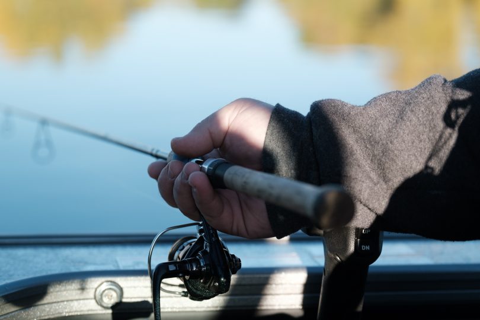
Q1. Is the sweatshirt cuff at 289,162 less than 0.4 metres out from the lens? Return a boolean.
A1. False

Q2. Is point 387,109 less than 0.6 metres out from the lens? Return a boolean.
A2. False

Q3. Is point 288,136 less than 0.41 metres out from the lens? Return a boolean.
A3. False

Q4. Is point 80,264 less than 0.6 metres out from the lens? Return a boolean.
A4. False

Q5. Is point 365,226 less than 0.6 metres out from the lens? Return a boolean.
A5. False

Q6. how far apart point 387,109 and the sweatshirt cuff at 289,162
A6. Around 9.3 centimetres

